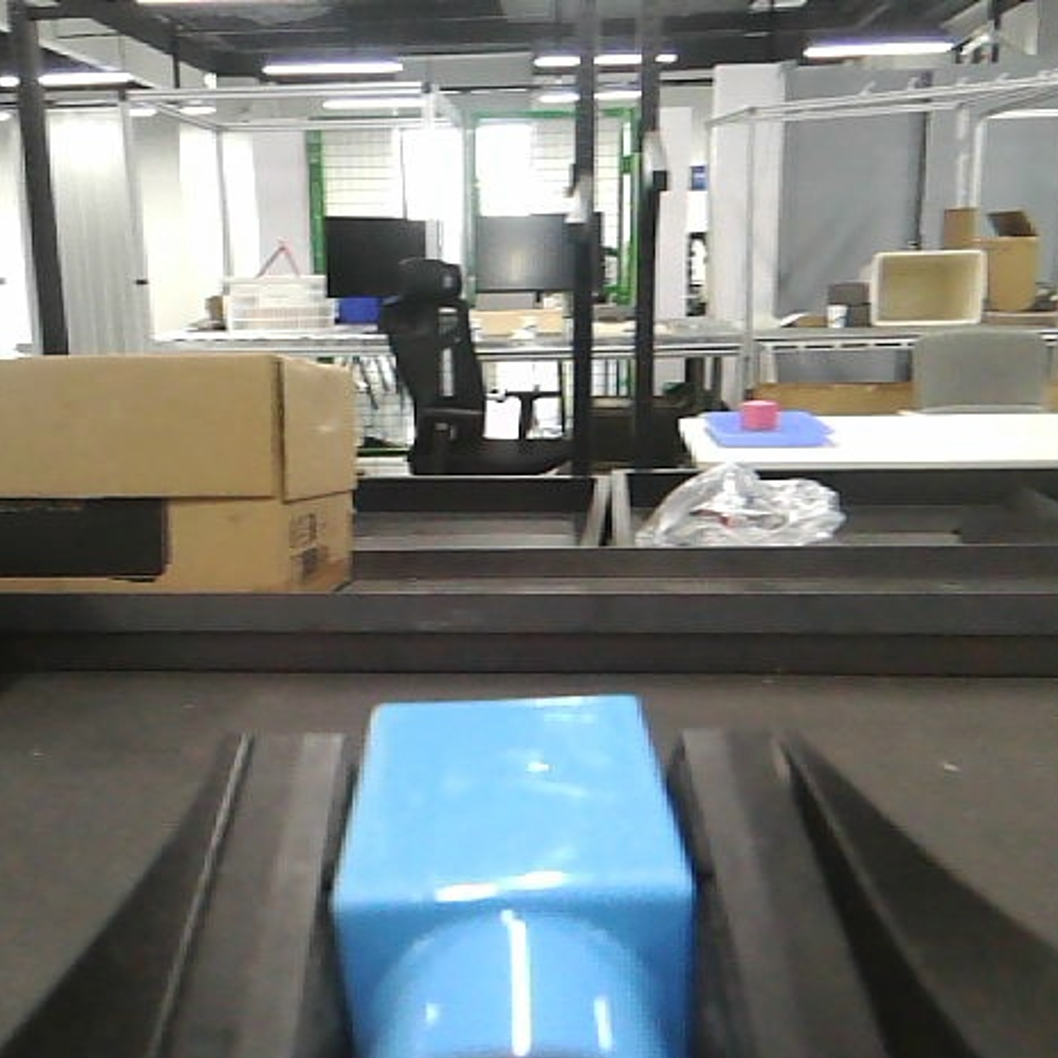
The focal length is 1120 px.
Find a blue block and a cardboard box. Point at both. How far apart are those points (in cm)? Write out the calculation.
Blue block: pixel (515, 897), depth ≈ 8.6 cm
Cardboard box: pixel (146, 472), depth ≈ 100.6 cm
Offset in the image plane ≈ 32.6 cm
Depth offset = 100.6 - 8.6 = 92.0 cm
Distance = √(offset in the image plane² + depth offset²) = √(32.6² + 92.0²) = 97.6 cm
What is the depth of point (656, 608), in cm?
96.2
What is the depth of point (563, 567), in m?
1.197
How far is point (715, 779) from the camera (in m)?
0.100
